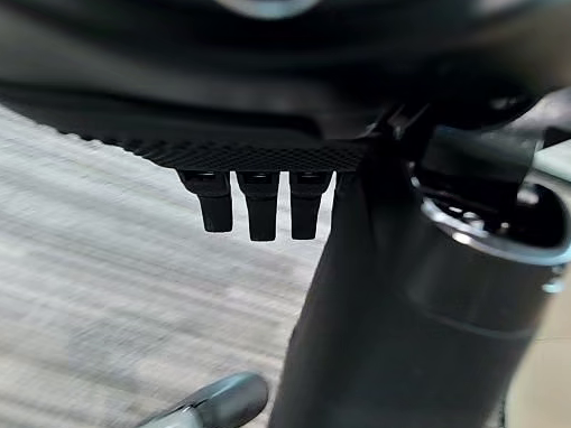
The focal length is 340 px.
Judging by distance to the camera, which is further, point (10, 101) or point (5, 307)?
point (5, 307)

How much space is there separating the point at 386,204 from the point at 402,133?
13 mm

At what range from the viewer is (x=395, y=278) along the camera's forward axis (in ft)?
0.206

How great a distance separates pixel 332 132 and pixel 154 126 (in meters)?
0.035

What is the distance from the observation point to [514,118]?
0.192 ft

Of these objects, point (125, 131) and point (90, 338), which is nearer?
point (125, 131)

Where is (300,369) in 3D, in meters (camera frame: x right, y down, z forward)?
(0.004, 0.040, 0.089)

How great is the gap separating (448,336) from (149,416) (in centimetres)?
60.5

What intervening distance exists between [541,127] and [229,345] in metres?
0.599

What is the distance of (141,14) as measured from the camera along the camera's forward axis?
49mm

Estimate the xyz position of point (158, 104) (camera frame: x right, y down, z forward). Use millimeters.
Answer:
(-23, -20, 62)

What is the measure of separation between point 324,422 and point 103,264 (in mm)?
611

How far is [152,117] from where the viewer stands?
0.065 m

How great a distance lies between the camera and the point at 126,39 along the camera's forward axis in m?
0.052

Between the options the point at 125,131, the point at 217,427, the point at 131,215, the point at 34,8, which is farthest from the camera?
the point at 131,215

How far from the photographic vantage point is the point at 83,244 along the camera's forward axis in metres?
0.608

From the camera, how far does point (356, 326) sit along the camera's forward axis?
7.2 cm

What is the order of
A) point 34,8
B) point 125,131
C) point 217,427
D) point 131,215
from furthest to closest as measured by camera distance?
point 131,215
point 217,427
point 125,131
point 34,8

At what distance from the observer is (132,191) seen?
2.137 feet

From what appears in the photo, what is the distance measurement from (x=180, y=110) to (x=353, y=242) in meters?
0.043

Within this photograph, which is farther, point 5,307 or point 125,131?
point 5,307

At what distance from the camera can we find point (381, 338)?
6.8 centimetres

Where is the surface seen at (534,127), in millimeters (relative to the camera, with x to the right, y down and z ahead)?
(46, -16, 60)
